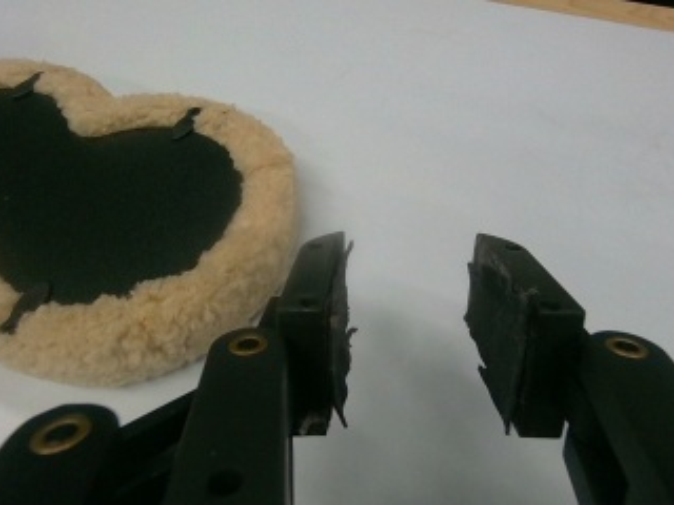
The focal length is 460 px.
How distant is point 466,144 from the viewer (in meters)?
0.23

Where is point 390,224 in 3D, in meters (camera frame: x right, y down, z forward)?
(0.024, -0.012, 0.200)

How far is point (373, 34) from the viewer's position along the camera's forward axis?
0.30 meters

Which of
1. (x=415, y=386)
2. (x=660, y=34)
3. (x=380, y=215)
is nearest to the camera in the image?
(x=415, y=386)

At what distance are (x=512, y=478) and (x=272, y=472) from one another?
114 millimetres

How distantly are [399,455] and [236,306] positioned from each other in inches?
2.74

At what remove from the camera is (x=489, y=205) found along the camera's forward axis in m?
0.20

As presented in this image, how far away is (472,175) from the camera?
0.707ft

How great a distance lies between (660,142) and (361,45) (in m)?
0.18

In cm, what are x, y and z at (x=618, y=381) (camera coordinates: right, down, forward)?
(3.9, 1.8, 6.0)

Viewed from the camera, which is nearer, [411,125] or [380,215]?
[380,215]

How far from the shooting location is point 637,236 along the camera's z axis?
18.9cm

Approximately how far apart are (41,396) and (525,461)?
161mm

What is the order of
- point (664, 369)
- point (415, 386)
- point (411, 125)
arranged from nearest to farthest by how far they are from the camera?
point (664, 369)
point (415, 386)
point (411, 125)

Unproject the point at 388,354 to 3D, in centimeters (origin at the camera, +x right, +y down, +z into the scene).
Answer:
(1.9, 3.6, 16.3)

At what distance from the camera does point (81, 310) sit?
0.480 ft

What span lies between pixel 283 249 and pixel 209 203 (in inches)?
1.35

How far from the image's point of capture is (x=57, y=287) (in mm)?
153

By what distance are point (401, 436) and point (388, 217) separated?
0.09m

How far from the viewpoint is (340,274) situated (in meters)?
0.09

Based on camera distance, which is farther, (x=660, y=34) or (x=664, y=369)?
(x=660, y=34)

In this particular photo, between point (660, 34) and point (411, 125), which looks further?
point (660, 34)

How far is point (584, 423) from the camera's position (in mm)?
66
